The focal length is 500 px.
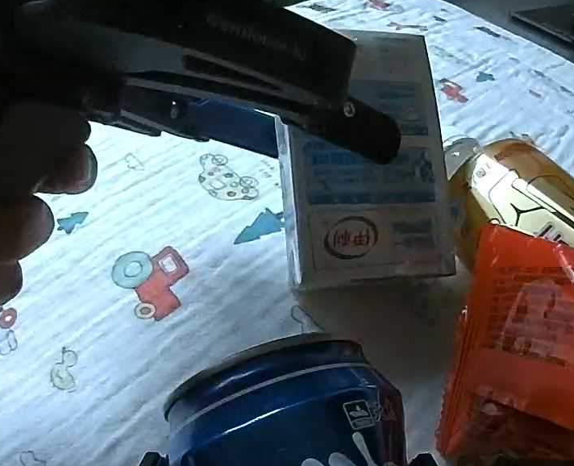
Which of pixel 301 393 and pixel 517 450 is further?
pixel 517 450

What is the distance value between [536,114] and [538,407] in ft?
1.07

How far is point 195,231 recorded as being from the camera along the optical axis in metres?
0.25

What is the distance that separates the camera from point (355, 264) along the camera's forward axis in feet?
0.61

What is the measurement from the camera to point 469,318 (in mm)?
165

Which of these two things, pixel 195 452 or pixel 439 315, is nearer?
pixel 195 452

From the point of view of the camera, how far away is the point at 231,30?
11.0cm

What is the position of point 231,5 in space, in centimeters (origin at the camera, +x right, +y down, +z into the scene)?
(-1.3, -5.5, 10.9)

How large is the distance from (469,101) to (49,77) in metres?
0.34

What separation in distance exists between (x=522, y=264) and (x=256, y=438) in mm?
100

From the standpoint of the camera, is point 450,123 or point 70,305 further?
point 450,123

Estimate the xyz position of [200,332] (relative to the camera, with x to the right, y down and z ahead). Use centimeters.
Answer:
(-3.6, 4.1, 20.3)

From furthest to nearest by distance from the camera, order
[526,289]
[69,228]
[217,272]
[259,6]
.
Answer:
[69,228] → [217,272] → [526,289] → [259,6]

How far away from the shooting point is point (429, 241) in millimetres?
190

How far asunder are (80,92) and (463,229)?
154mm

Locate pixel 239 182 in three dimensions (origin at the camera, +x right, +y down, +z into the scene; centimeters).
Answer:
(-2.6, -2.9, 27.8)

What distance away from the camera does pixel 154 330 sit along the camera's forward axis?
0.20m

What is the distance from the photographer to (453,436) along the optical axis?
0.15m

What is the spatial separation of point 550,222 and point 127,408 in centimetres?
17.6

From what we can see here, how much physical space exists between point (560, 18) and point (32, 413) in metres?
0.90

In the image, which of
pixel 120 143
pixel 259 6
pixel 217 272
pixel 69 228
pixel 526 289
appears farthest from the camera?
pixel 120 143

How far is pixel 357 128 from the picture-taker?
17.3cm

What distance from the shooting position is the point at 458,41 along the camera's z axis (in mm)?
481
